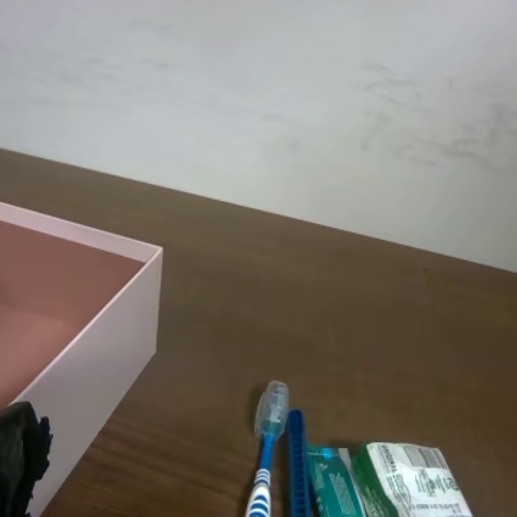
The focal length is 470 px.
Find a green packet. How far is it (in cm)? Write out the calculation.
Location: (328, 460)
Endpoints: (311, 486), (350, 477)
Apparent size = √((350 − 311)² + (486 − 477)²) = 40 px
Real size ≈ 2.5 cm
Depth = focal length × real size ÷ apparent size = 470 × 2.5 ÷ 40 = 29.4 cm
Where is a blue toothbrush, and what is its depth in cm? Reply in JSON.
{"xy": [273, 402], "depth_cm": 31.1}
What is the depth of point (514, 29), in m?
0.49
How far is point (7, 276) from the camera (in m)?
0.36
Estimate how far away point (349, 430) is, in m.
0.33
